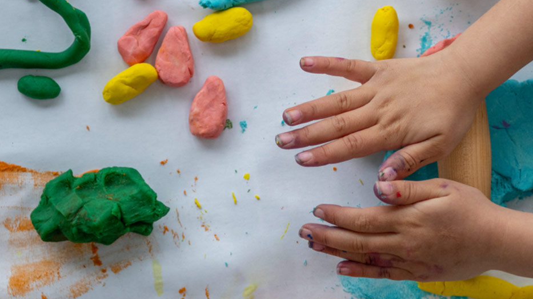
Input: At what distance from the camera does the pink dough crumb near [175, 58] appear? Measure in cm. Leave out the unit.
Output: 45.6
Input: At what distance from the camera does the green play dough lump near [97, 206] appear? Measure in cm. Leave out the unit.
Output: 43.0
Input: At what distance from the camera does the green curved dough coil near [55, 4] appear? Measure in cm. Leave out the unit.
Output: 44.8
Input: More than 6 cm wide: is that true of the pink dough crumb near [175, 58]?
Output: nope
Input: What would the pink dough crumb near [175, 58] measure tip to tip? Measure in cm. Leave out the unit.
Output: 3.9
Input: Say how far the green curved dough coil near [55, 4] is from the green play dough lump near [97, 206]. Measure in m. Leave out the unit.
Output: 0.131
